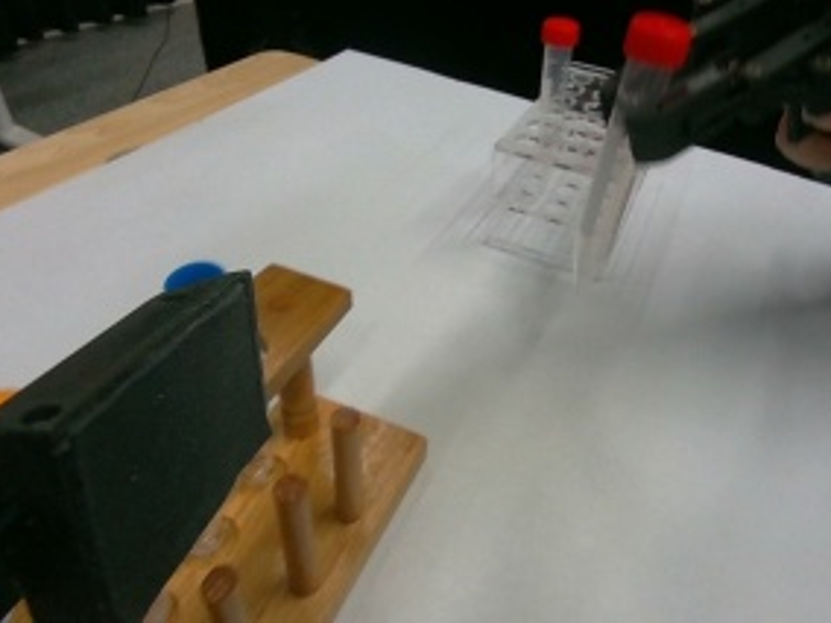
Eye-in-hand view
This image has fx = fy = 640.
length (the red cap located at [656, 39])	0.02 m
the red cap located at [656, 39] distance from lens	0.21 m
